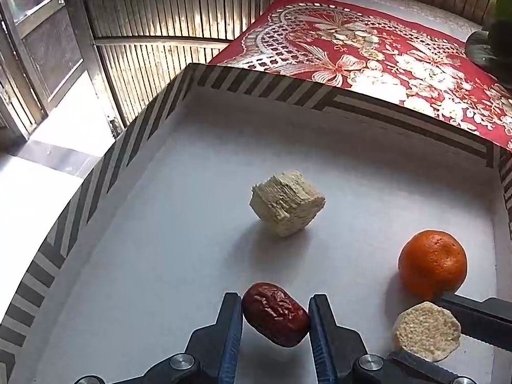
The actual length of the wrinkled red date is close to 2.8 centimeters.
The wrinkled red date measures 1.8 centimeters across.
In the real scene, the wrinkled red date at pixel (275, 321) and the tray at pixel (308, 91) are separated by 14.1 centimeters, point to point.
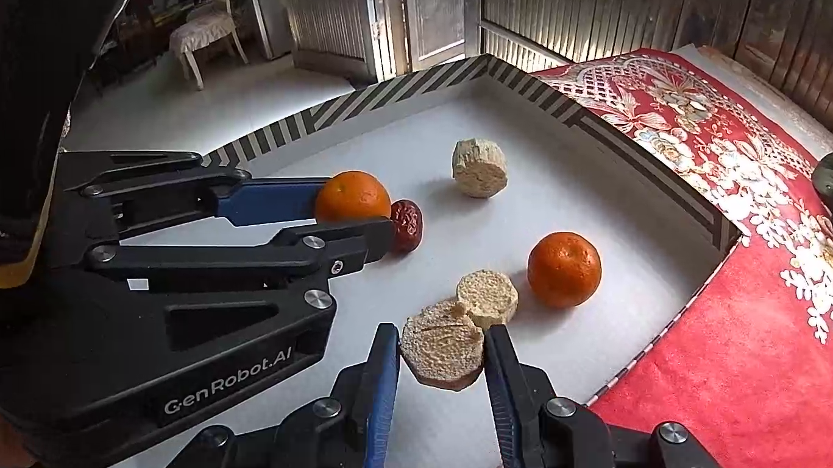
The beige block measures 2.9 centimeters across.
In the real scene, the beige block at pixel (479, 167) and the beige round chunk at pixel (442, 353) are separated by 11.3 centimeters, point to point.
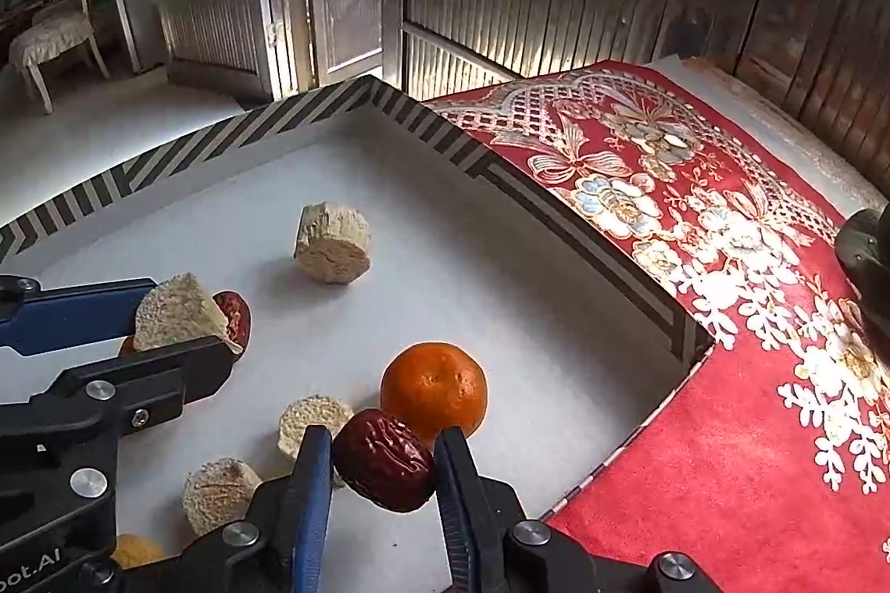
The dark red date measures 2.7 centimeters across.
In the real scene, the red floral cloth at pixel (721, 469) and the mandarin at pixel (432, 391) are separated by 12.3 centimeters, point to point.
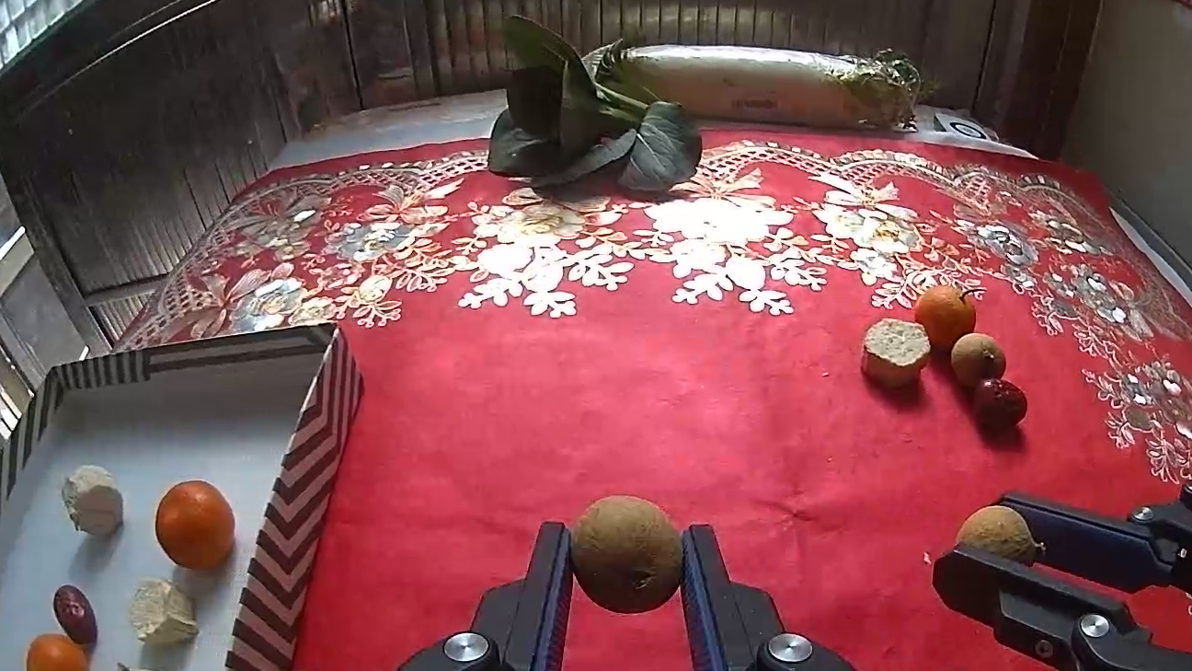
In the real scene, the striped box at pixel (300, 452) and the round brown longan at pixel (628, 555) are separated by 13.2 centimeters, point to point.
